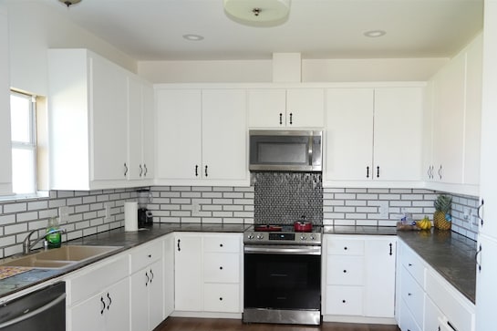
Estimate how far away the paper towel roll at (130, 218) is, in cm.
383.2
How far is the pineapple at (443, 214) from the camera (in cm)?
402.7
